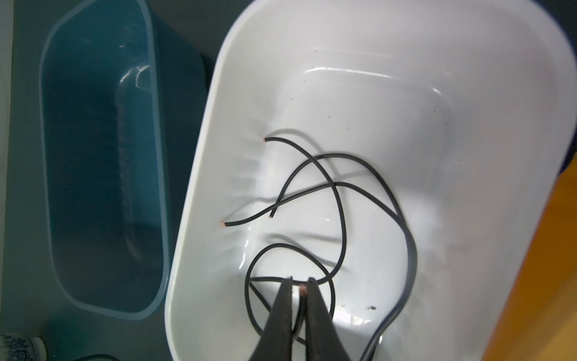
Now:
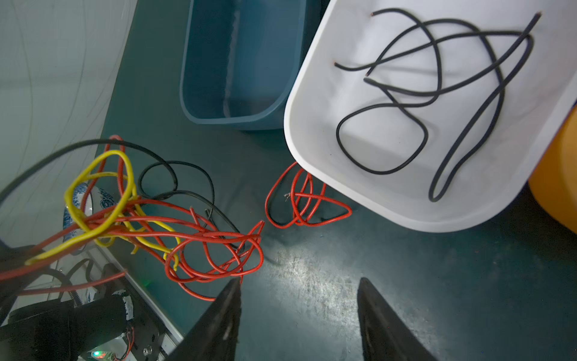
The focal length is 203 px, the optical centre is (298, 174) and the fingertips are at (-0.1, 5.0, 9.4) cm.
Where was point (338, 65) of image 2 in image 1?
[230, 223]
